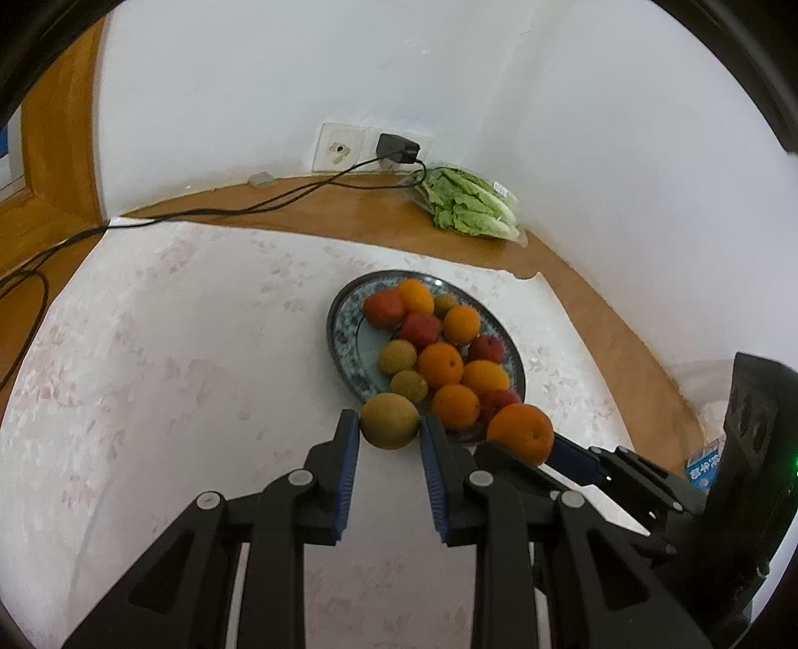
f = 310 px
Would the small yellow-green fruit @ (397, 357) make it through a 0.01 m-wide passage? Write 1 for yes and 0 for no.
0
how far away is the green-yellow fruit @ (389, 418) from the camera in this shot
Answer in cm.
11.6 cm
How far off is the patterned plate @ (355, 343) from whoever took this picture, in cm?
23.3 cm
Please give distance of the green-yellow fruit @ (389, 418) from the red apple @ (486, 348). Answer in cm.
15.0 cm
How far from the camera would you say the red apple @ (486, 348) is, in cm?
24.0 cm
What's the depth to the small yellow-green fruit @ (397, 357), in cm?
21.3 cm
